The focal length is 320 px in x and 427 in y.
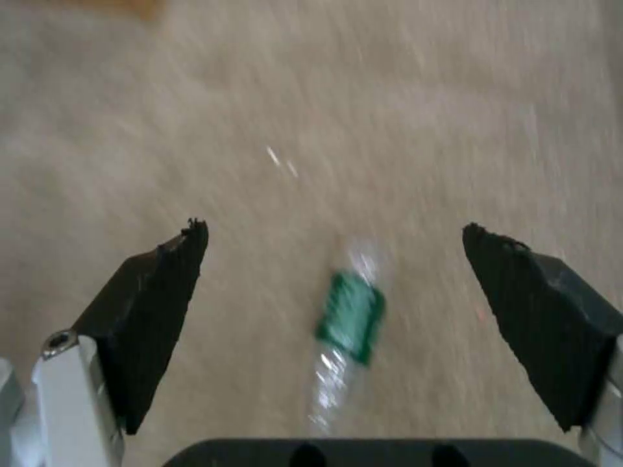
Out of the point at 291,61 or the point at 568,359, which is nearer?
the point at 568,359

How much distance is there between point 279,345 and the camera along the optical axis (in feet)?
1.128

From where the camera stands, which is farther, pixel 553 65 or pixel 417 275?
pixel 553 65

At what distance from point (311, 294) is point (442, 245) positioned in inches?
6.34

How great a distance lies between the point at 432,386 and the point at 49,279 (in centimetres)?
46.2

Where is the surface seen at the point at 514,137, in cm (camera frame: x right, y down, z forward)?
(26.7, -9.5, 41.3)

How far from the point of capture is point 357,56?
0.478 m

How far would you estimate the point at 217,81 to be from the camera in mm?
480

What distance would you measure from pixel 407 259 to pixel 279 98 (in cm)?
25.3

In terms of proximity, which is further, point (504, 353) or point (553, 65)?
point (553, 65)

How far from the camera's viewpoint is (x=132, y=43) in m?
0.521

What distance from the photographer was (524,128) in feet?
1.368

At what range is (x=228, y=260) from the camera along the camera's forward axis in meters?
0.381

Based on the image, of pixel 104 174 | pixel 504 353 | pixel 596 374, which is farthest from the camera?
pixel 104 174

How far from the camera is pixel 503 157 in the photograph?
40.4 centimetres

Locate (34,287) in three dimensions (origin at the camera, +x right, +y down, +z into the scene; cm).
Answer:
(-34.4, 5.0, 38.6)

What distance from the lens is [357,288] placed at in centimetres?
30.5

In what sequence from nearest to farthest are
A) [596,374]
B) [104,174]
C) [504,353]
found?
[596,374] → [504,353] → [104,174]

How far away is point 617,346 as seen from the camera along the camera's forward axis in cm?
6.9

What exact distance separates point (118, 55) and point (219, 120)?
21.7 centimetres

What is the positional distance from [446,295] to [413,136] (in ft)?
0.550

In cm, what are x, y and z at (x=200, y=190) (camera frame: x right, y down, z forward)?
(-14.9, -4.3, 41.7)

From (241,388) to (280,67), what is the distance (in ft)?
1.149
